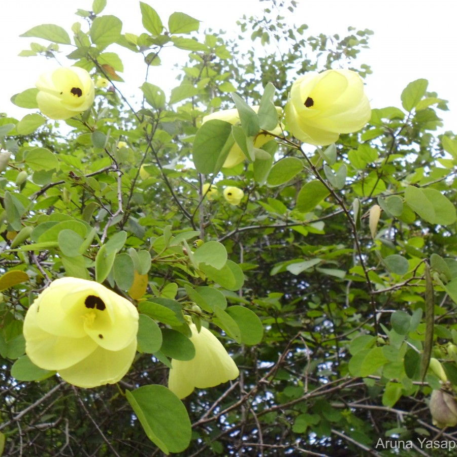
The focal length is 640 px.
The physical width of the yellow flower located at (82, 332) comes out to 5.0 cm.
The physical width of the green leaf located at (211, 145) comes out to 2.9 cm.
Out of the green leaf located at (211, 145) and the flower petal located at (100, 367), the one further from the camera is the green leaf.
